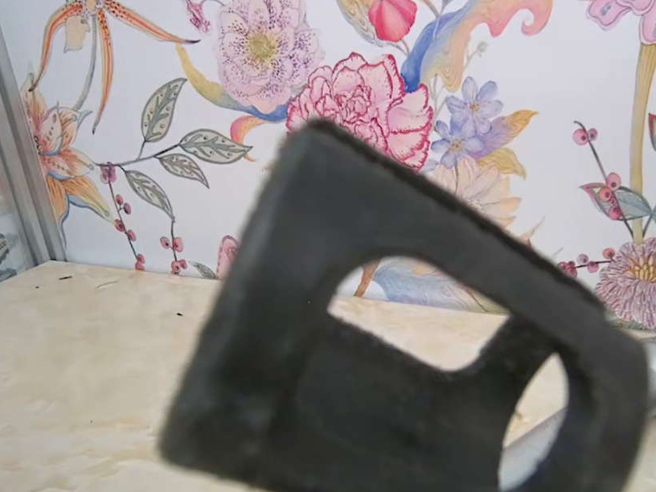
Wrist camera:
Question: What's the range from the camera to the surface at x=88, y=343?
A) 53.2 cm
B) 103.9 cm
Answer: A)

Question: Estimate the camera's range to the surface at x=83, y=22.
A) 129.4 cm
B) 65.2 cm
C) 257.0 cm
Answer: B)

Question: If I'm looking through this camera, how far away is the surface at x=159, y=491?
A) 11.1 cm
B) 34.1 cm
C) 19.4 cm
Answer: B)

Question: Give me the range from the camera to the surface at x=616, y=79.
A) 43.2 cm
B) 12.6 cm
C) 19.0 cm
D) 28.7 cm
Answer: A)

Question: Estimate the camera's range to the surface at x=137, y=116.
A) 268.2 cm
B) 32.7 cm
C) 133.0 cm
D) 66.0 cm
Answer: D)

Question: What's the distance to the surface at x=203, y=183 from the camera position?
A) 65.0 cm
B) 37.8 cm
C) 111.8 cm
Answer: A)

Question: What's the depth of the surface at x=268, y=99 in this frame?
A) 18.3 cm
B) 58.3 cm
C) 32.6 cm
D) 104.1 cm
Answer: B)

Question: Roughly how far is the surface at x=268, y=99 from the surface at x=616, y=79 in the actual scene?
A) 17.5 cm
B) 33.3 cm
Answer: B)

